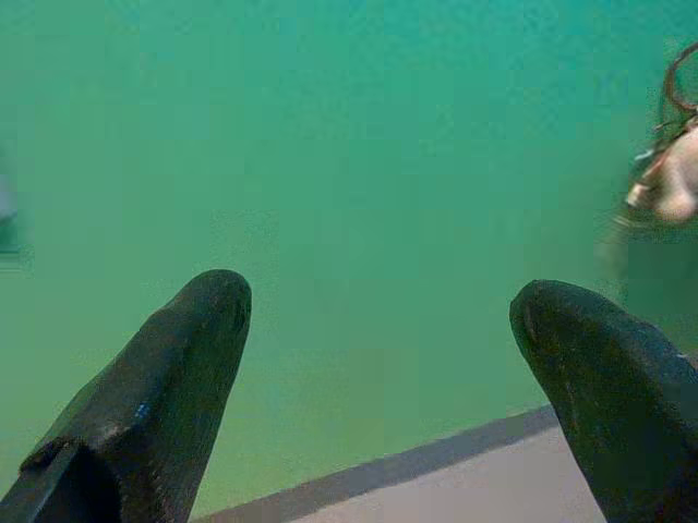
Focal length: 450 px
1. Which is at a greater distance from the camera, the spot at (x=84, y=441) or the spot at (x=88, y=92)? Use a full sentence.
Of the spot at (x=84, y=441) and the spot at (x=88, y=92), the one sitting further away is the spot at (x=88, y=92).
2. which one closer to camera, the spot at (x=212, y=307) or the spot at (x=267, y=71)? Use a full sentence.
In the depth comparison of the spot at (x=212, y=307) and the spot at (x=267, y=71), the closer one is the spot at (x=212, y=307).
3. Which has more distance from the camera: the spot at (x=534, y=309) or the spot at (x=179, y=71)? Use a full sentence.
Given the spot at (x=179, y=71) and the spot at (x=534, y=309), the farther one from the lens is the spot at (x=179, y=71).
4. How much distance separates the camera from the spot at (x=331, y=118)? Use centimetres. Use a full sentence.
The range from the camera to the spot at (x=331, y=118) is 16.4cm.
